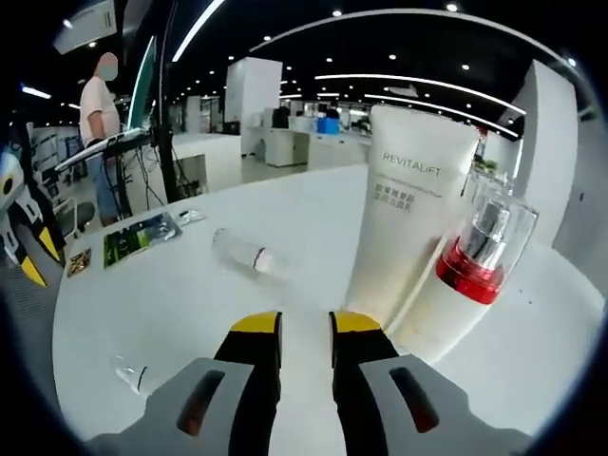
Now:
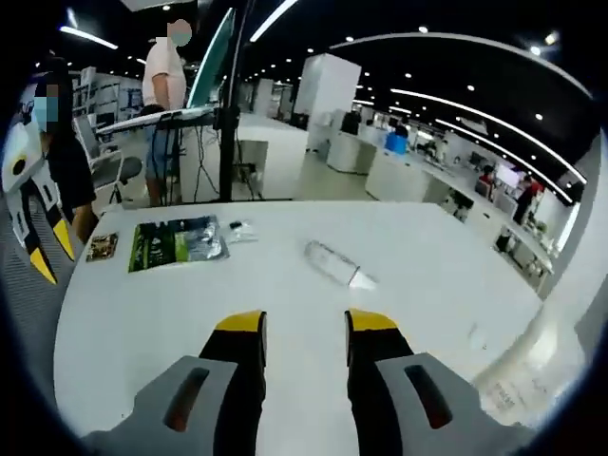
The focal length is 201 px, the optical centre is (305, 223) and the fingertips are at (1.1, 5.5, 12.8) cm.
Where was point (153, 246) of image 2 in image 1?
[120, 245]
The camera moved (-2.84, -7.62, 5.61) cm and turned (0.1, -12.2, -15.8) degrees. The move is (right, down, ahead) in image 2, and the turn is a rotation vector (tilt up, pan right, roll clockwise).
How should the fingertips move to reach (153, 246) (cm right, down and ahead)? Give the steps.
In image 1: (120, 245)
Lens distortion: too large to triangulate
Depth by eye ≈ 23.9 cm
Right of the camera ≈ -23.0 cm
Down from the camera ≈ 3.4 cm
From the fingertips = (right, down, depth) - fingertips = (-23.0, 3.4, 23.9) - (1.1, 5.5, 12.8) = (-24.1, -2.1, 11.1) cm
Is that point where the fingertips would close? no
